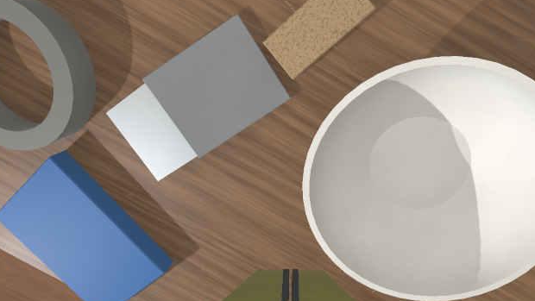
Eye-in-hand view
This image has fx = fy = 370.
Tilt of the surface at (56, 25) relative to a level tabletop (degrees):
90
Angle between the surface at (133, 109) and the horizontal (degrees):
0
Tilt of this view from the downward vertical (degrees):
21
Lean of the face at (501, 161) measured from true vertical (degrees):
51
